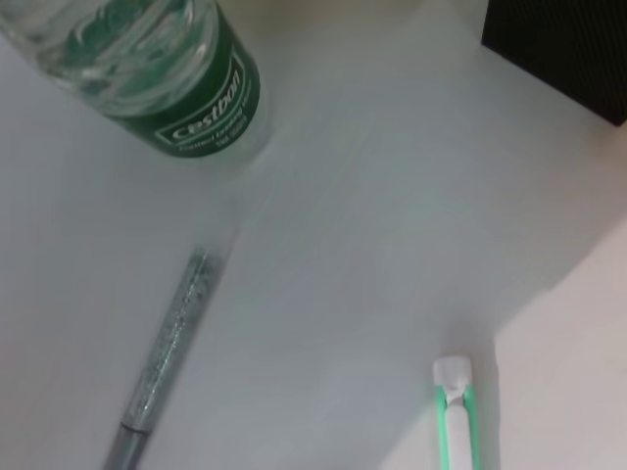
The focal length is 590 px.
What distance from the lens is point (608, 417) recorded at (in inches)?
9.37

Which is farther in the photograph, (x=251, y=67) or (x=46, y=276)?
(x=46, y=276)

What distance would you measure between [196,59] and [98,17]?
0.038m

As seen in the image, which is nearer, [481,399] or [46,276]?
[481,399]

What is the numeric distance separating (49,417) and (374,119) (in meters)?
0.203

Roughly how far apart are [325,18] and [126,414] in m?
0.206

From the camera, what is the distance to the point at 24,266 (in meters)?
0.290

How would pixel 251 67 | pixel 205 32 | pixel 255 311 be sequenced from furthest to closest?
pixel 255 311 > pixel 251 67 > pixel 205 32

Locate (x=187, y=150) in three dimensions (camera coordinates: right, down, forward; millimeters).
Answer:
(-53, -35, 238)

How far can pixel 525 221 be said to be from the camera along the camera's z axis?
0.837 ft

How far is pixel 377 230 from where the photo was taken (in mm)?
265

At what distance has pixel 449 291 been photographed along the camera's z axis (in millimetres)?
256

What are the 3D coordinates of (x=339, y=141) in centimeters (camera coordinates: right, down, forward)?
(0.9, -4.4, 27.4)

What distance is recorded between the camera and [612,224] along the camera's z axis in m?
0.249

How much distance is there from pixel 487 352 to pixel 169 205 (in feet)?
0.520

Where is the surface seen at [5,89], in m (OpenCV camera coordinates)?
(-0.162, -0.075, 0.308)

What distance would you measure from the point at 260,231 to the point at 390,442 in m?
0.108

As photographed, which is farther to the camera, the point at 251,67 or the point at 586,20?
the point at 251,67

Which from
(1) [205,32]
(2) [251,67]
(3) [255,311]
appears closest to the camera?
(1) [205,32]

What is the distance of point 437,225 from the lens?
26.1cm

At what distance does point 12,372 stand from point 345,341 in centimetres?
15.9

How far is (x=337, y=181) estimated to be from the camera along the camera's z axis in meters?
0.271

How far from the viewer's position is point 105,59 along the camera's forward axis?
174 millimetres
